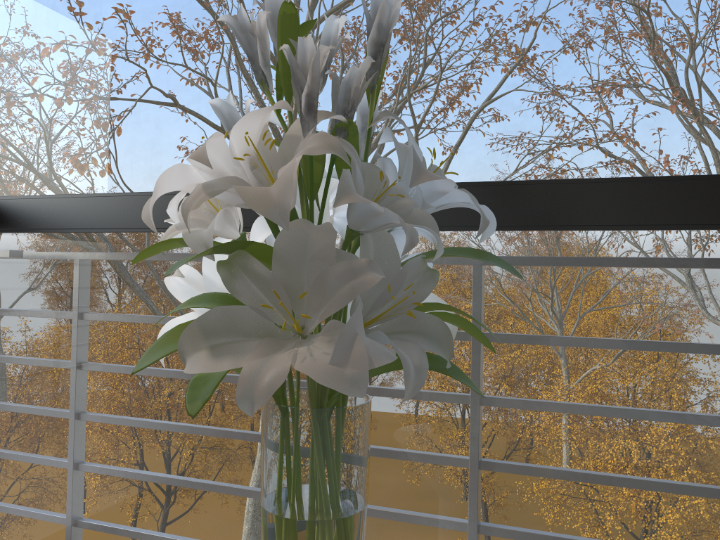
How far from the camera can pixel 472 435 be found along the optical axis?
4693 mm

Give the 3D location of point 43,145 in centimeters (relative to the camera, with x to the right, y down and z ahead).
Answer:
(-203, -75, 399)

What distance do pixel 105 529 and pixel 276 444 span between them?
546cm

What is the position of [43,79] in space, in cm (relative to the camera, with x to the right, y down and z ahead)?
(-199, -116, 392)

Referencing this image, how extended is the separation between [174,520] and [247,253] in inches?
1478

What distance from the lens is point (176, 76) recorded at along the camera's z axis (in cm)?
382

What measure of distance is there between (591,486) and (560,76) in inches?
1285

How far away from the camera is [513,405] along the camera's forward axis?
4585mm

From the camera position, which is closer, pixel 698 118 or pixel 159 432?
pixel 698 118

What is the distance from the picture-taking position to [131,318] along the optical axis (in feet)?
19.1

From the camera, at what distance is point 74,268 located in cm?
596

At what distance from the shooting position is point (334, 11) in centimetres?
1231

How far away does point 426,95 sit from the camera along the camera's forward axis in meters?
3.30

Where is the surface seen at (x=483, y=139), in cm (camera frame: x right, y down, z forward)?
(62, -63, 315)

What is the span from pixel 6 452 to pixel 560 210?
5988mm

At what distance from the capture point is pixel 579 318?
32.1m

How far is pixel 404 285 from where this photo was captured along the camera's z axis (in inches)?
29.2

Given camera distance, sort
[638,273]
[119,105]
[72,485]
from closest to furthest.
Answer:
[638,273], [119,105], [72,485]

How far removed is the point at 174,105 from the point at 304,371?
1174 cm

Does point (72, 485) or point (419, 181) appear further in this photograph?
point (72, 485)

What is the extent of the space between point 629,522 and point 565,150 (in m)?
28.6

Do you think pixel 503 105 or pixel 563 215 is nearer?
pixel 563 215

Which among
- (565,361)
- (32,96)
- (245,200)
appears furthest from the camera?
(565,361)
